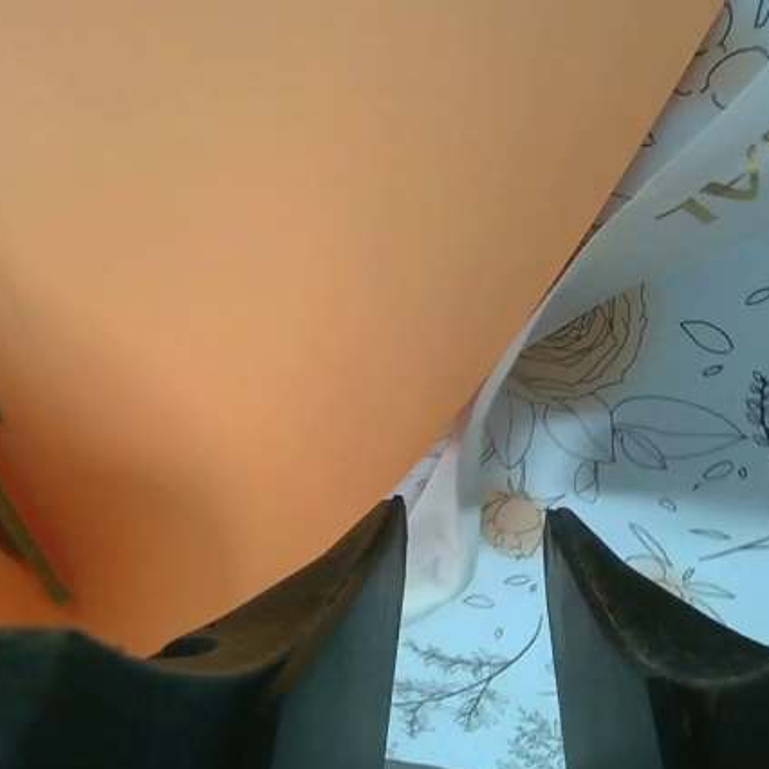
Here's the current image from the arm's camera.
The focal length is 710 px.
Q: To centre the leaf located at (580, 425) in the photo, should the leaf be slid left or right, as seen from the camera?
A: Left
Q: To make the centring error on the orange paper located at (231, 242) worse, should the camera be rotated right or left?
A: Right
